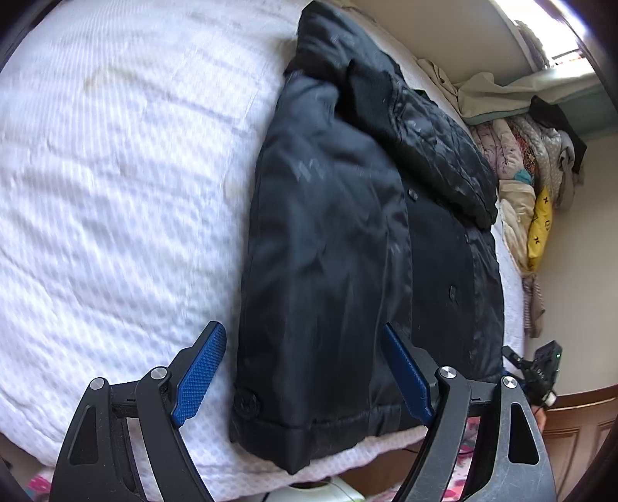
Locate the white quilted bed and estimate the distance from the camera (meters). (x=116, y=193), 0.100 meters
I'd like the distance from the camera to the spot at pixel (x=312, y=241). Approx. 0.109 meters
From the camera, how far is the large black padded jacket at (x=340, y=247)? Approx. 0.127 meters
